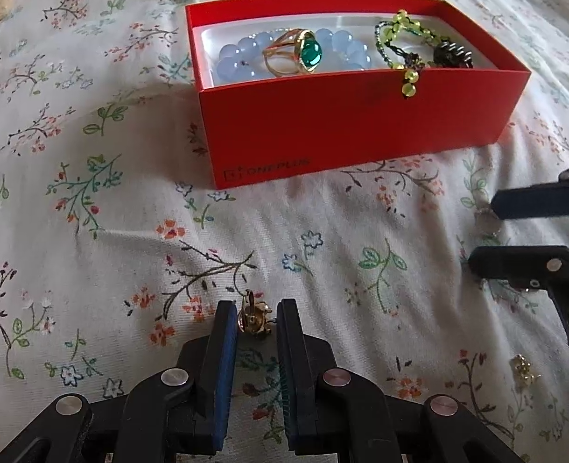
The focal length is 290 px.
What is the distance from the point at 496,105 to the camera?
0.158m

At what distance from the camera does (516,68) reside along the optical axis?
5.88 inches

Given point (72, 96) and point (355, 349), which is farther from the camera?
point (72, 96)

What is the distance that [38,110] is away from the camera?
0.596 feet

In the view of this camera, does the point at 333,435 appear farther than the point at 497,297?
No

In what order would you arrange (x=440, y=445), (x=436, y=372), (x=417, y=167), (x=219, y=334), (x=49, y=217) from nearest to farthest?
(x=440, y=445), (x=219, y=334), (x=436, y=372), (x=49, y=217), (x=417, y=167)

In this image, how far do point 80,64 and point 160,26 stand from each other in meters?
0.071

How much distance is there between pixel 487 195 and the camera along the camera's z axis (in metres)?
0.170

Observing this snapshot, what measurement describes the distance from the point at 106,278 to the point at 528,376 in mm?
192

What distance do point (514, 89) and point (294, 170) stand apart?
13.7 centimetres

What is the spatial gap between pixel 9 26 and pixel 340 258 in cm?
41.4

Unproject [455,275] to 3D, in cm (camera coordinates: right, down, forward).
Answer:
(8.0, 2.1, 14.4)

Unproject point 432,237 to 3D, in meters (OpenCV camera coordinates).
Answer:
(0.071, 0.003, 0.154)

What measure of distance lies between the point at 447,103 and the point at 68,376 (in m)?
0.212

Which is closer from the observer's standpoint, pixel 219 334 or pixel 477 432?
pixel 477 432

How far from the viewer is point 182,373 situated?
7.7cm

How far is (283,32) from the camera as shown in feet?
0.562

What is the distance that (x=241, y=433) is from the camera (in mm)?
103

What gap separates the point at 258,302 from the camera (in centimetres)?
12.8

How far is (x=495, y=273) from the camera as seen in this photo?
0.135 metres

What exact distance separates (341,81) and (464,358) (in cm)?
12.5

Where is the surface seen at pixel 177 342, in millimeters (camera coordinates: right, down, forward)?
(-40, 42, 119)

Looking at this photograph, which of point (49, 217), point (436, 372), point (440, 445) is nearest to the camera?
point (440, 445)
